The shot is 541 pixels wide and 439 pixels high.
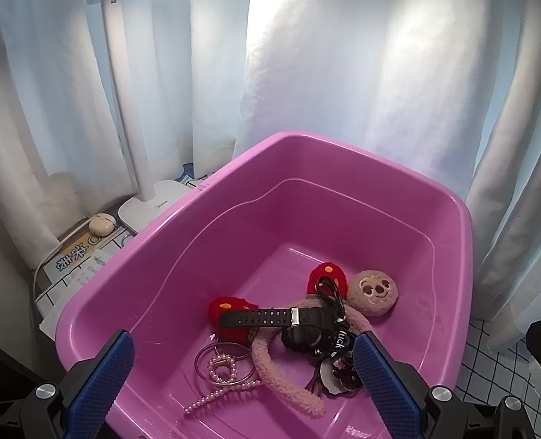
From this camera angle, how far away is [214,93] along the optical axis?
45.6 cm

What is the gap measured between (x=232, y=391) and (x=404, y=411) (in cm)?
28.2

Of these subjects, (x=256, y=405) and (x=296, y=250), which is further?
(x=296, y=250)

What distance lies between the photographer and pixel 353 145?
0.408m

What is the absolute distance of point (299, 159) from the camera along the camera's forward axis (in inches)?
14.71

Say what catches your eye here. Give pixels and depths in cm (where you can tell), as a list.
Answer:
- black watch (273, 317): 30.1 cm
- round beige face charm (375, 292): 35.7 cm
- small cream case (102, 223): 46.1 cm
- pearl clip (222, 370): 30.6 cm
- pink plastic tub (169, 239): 23.8 cm
- pearl strand (206, 398)

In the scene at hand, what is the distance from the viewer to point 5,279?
0.368m

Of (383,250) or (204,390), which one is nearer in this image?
(204,390)

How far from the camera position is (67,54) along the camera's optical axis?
0.925ft

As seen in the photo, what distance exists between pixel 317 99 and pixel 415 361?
13.11 inches

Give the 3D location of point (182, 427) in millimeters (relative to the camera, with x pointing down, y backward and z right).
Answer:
(229, -249, -94)

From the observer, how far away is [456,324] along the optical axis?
169 millimetres

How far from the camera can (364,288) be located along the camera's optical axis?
0.363 metres

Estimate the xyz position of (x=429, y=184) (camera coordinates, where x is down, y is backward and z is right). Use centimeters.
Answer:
(-4.5, -30.0, 18.4)

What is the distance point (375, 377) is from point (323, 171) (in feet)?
1.019

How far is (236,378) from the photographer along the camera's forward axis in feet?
0.983

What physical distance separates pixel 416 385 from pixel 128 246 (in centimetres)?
21.0
